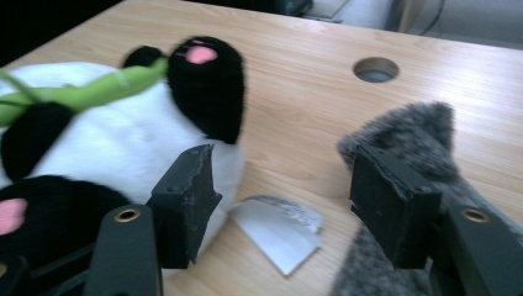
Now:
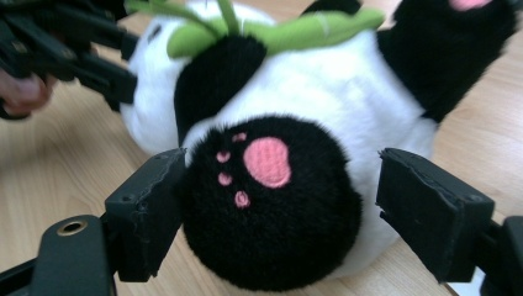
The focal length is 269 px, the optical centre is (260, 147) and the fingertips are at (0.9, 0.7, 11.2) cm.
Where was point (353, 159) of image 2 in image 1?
[132, 187]
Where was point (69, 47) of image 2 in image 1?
out of view
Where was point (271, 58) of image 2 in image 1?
[78, 116]
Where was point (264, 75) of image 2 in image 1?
[70, 132]
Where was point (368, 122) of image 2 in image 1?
[147, 155]
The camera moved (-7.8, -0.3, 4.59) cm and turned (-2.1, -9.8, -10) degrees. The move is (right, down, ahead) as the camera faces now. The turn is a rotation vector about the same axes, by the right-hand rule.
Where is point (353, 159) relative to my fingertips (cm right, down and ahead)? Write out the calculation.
Same point in image 1: (132, 187)
Lens distortion: small
With the camera's turn undone = (132, 187) rotated by (2.1, 9.8, 10) degrees = (181, 157)
Parallax in x = 181 - 353 = -172 px
Pixels from centre = 181 - 260 = -79 px
Depth = (focal length * move right - pixels from centre * move ahead) / parallax = (269 * (-7.8) - (-79) * 4.59) / (-172) = (-2098.2 - (-362.61)) / (-172) = -1735.59 / (-172) = 10.1 cm
Right of the camera = (x - centre x) * depth / focal length = (353 - 260) * 10.1 / 269 = 3.5 cm
Down from the camera = (y - centre y) * depth / focal length = (159 - 147) * 10.1 / 269 = 0.5 cm
Offset = (right, down, depth) - fingertips = (3.5, 0.5, 10.1) - (0.9, 0.7, 11.2) = (2.6, -0.2, -1.1) cm
Between the fingers? maybe
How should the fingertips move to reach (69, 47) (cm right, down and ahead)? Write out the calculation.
Same point in image 1: out of view, so can't triangulate
Estimated depth ~ 22.0 cm
Right of the camera ~ -15.8 cm
Down from the camera ~ -8.3 cm
Offset = (right, down, depth) - fingertips = (-15.8, -8.3, 22.0) - (0.9, 0.7, 11.2) = (-16.7, -9.0, 10.8) cm
Between the fingers? no
